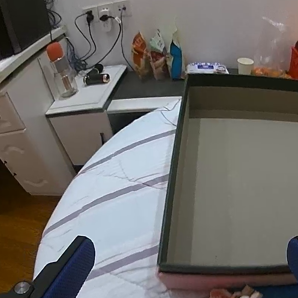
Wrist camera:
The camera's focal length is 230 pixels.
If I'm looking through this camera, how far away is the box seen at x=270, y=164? 22.7 centimeters
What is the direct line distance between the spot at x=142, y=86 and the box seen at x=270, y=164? 88.5 centimeters
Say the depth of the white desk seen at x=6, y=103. 76.6 centimeters
